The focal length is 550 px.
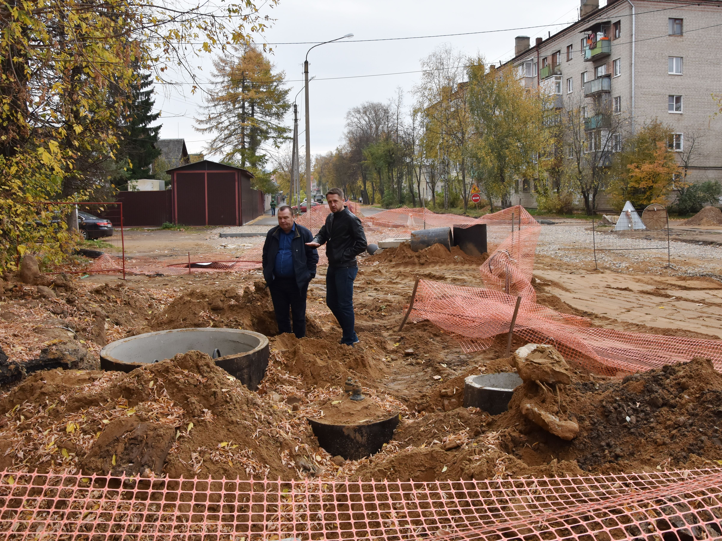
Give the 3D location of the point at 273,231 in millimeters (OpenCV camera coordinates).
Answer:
(-1016, -455, 6374)

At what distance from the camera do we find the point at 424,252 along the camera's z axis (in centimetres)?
1431

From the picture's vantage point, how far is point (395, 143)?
60712 millimetres

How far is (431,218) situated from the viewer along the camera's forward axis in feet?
62.9

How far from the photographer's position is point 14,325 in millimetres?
5362

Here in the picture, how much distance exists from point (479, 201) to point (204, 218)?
2215cm

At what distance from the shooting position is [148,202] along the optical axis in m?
30.9

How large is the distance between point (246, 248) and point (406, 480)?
16.0 metres

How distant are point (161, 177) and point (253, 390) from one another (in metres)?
48.8

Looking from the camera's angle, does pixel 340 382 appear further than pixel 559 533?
Yes

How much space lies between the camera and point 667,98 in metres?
37.3

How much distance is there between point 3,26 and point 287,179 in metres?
64.9

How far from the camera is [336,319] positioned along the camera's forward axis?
725 centimetres

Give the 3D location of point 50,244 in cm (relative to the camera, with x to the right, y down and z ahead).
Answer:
(-535, -45, 935)

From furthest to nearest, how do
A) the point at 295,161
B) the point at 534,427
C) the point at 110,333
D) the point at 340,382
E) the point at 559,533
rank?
the point at 295,161, the point at 110,333, the point at 340,382, the point at 534,427, the point at 559,533

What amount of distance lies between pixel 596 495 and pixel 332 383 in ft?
9.24

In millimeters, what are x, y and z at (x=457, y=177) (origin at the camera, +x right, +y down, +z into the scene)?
(8291, -8009, 47855)

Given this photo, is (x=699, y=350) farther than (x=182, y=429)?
Yes

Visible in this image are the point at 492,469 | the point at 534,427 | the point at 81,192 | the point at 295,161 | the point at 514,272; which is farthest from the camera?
the point at 295,161

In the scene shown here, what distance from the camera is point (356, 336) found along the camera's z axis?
263 inches

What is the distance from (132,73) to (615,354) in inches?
278

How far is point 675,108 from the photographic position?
1480 inches

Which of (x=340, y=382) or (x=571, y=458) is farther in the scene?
(x=340, y=382)
